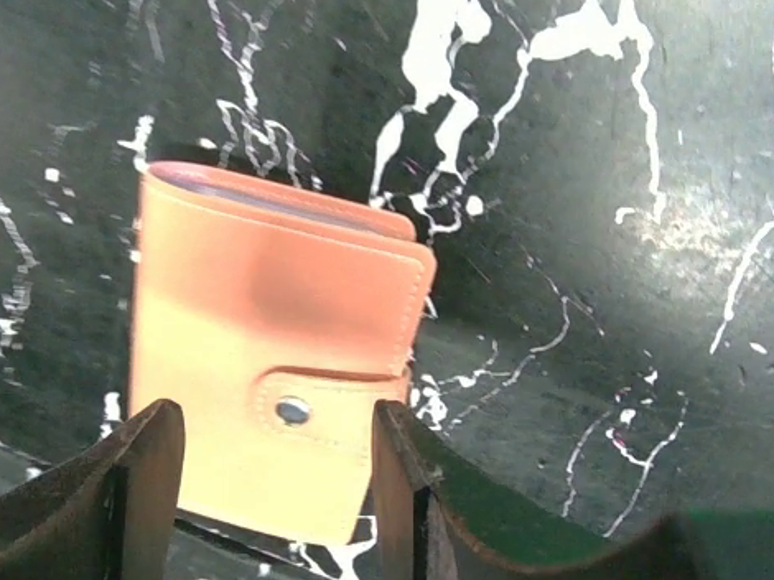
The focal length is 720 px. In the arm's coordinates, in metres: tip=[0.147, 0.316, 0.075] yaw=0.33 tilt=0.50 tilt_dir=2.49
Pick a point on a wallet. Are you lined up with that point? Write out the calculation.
Wallet: pixel (285, 274)
Going straight down, the gripper lands at: (325, 327)
Gap right in the image ≈ -0.010 m
Gap up in the image ≈ 0.014 m
Image right, in the arm's axes = (cos(yaw), sin(yaw)) = (cos(0.33), sin(0.33)) = (0.946, 0.324)
Image up, in the arm's axes = (-sin(yaw), cos(yaw)) = (-0.324, 0.946)
Move = gap right · image right + gap up · image up = -0.010 · (0.946, 0.324) + 0.014 · (-0.324, 0.946) = (-0.014, 0.010) m
New position = tip + move = (0.147, 0.316) + (-0.014, 0.010) = (0.133, 0.326) m
Length of the move = √((-0.014)² + 0.010²) = 0.017 m
Lined up (within 0.02 m)? 0.017 < 0.02, so yes
